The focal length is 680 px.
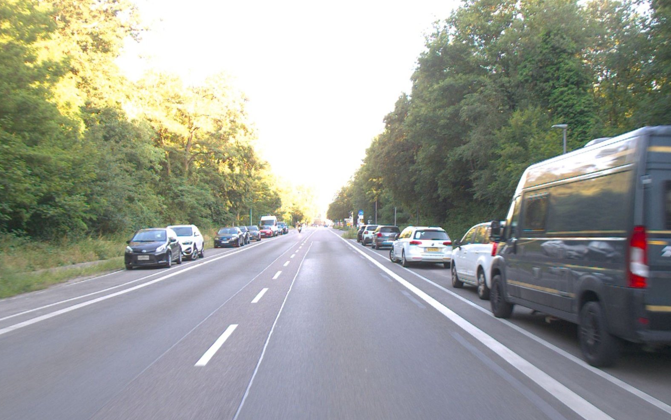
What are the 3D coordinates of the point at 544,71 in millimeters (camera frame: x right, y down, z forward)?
(11118, -7022, 36480)

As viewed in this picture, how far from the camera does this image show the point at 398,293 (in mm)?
15328

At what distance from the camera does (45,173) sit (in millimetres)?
33066

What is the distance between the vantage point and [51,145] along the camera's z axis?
110ft

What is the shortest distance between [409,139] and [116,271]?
77.9 ft

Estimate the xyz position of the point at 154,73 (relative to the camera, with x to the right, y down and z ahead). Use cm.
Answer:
(-1735, -1247, 6592)

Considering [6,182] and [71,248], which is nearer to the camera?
[6,182]

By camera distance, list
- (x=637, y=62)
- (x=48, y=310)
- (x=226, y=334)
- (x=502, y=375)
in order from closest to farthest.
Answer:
(x=502, y=375)
(x=226, y=334)
(x=48, y=310)
(x=637, y=62)

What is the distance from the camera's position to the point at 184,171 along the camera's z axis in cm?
6987

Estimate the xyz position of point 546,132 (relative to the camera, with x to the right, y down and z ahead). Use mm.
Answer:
(10306, -3591, 33431)

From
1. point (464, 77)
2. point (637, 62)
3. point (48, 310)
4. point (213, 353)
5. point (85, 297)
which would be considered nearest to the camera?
point (213, 353)

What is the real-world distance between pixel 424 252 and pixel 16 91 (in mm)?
17474

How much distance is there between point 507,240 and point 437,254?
13.0 m

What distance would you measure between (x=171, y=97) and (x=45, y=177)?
1429 inches

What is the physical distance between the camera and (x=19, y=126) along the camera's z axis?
105 feet

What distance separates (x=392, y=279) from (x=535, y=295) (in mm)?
9564

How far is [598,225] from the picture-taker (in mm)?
7732

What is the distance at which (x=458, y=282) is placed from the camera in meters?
17.3

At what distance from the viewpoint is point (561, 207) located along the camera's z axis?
8.96m

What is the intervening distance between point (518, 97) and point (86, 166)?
26.6 m

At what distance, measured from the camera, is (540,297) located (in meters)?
9.58

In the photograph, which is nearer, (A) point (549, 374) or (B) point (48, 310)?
(A) point (549, 374)

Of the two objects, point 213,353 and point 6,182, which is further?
point 6,182
